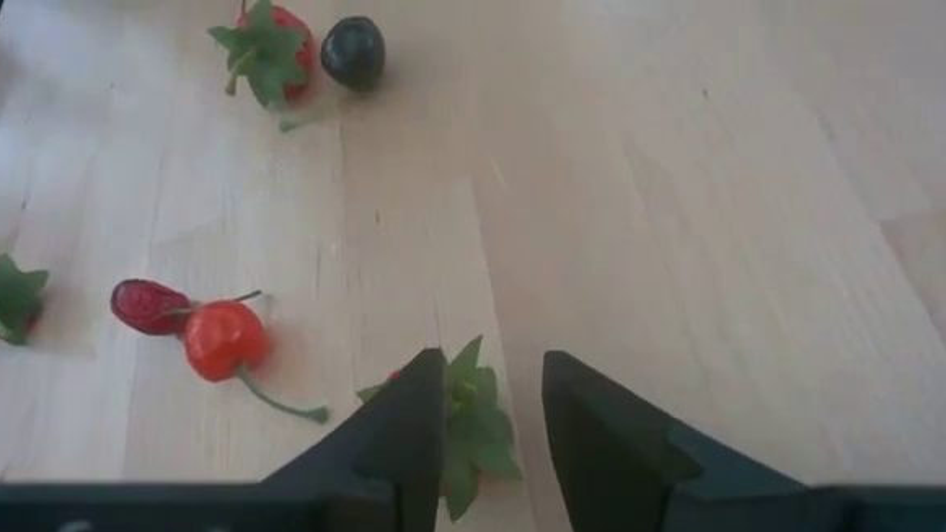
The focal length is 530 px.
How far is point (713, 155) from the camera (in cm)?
14.1
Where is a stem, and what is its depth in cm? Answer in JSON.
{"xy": [263, 394], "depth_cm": 16.9}
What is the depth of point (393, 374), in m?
0.151
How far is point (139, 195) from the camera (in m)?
0.234
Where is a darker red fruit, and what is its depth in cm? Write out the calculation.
Location: (142, 305)
Endpoints: (139, 332), (159, 283)
Size in the image = sqrt((159 - 139)^2 + (332 - 283)^2) = 53 px
Real size ≈ 1.8 cm
Distance from the camera = focal length * real size / size in the image = 530 * 1.8 / 53 = 18.0 cm
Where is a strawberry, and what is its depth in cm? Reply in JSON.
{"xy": [269, 46], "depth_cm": 19.9}
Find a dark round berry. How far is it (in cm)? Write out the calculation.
Location: (351, 51)
Endpoints: (320, 54), (385, 54)
Size in the image = 385 - 320 = 65 px
Real size ≈ 2.4 cm
Distance from the camera = focal length * real size / size in the image = 530 * 2.4 / 65 = 19.6 cm
